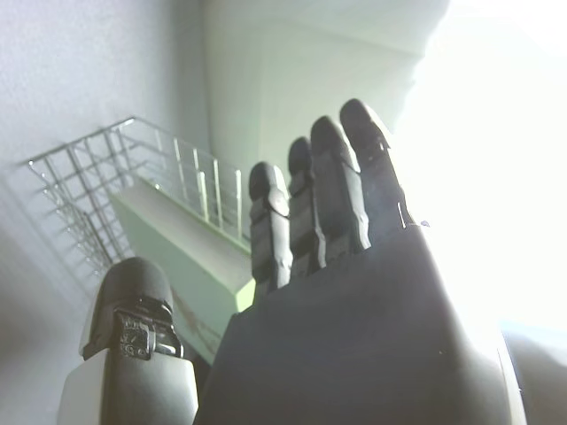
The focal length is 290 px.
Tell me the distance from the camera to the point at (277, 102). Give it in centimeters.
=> 39.8
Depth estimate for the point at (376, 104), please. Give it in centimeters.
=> 36.2
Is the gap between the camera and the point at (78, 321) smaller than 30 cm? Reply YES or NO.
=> NO
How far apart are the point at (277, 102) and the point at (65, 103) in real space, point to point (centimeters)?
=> 23.8
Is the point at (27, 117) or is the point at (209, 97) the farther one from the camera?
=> point at (209, 97)
